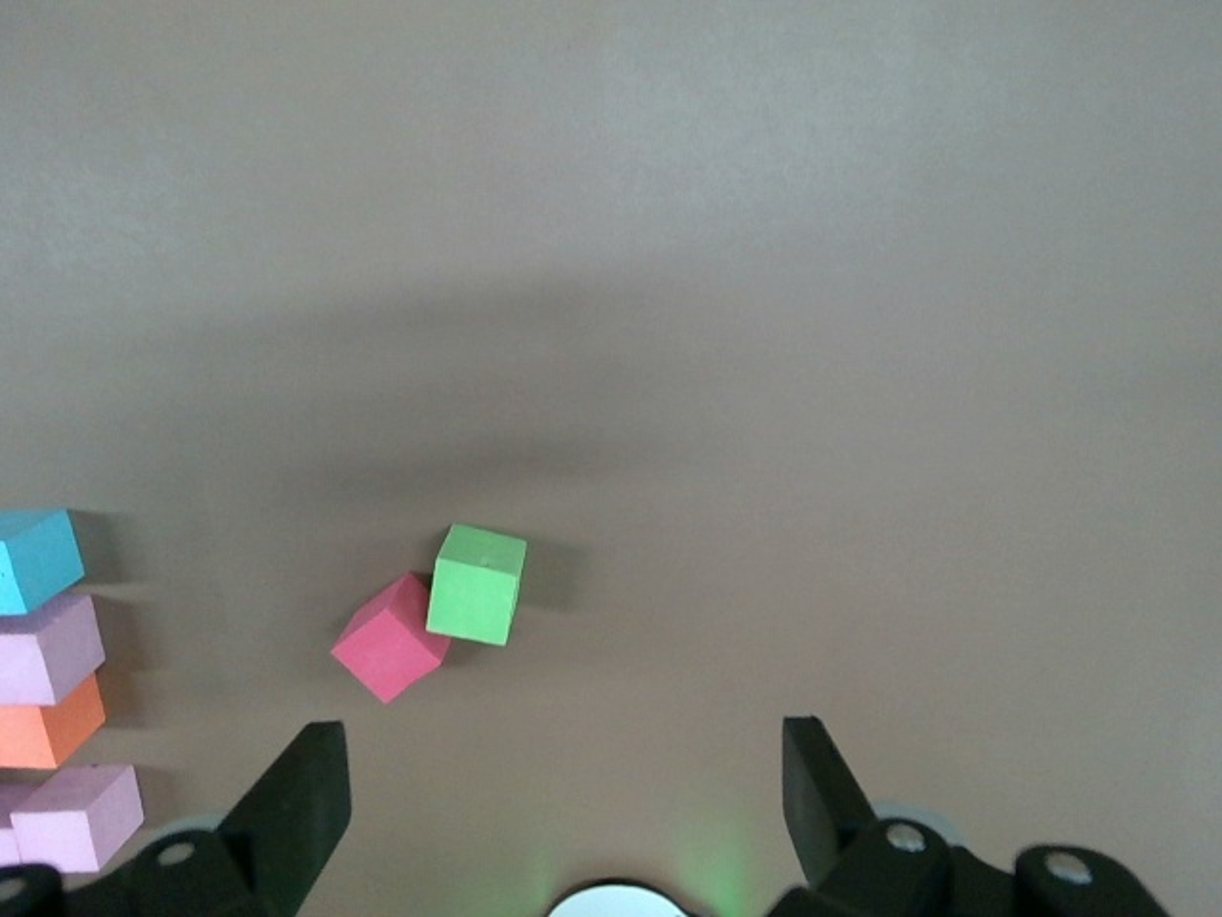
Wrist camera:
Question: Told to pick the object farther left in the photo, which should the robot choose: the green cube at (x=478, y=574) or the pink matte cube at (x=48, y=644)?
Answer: the pink matte cube

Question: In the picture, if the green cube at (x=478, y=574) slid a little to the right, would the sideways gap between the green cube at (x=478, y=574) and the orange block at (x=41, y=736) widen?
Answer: yes

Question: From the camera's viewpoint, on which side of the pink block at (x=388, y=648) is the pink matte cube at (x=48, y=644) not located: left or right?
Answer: right

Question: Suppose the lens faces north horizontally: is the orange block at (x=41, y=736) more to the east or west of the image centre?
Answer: west

